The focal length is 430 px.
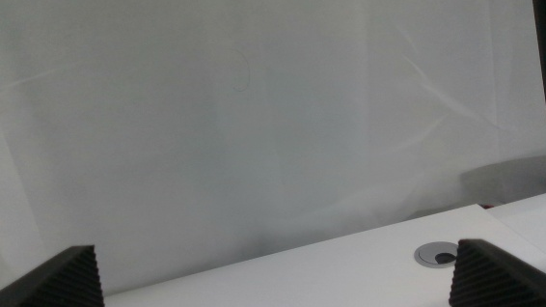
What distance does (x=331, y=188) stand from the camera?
0.638 metres

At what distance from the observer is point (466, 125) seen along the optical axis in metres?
0.663

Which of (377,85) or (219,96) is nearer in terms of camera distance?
(219,96)

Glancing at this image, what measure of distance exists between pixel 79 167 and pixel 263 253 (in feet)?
0.928

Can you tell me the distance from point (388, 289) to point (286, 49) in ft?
1.039

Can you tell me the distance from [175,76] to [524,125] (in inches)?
20.73

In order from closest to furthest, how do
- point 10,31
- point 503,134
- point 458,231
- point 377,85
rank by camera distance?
point 10,31
point 458,231
point 377,85
point 503,134

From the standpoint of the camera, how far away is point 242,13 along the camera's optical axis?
0.548 metres

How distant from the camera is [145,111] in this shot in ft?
1.818

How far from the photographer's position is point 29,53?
51.1 cm

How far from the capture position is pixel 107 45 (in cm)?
52.6

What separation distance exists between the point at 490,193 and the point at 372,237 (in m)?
0.227

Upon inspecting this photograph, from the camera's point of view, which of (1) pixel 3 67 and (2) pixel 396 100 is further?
(2) pixel 396 100

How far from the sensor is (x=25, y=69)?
0.515m

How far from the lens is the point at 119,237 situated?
1.936 ft

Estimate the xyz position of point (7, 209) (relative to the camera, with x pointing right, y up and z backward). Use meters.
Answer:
(-0.342, -0.071, -0.550)

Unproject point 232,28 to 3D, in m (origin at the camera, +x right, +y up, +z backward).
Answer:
(-0.052, 0.157, -0.550)

